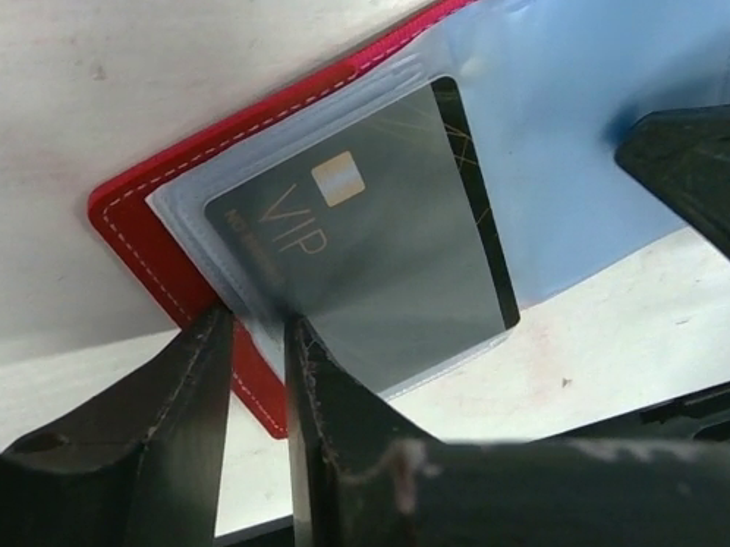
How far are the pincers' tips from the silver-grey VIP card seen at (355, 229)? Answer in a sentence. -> From the fingertips, the distance to the silver-grey VIP card seen at (355, 229) comes to 3.2cm.
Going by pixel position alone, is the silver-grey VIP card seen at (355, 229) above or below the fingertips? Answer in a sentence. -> In the image, the silver-grey VIP card seen at (355, 229) is above the fingertips.
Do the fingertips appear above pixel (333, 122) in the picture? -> No.
